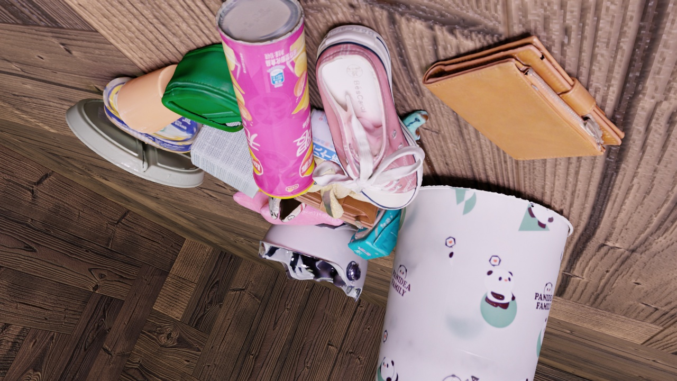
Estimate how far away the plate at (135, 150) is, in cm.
78.3
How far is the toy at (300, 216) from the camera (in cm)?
89.6
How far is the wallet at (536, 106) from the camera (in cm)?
39.2
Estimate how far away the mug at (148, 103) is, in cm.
63.9
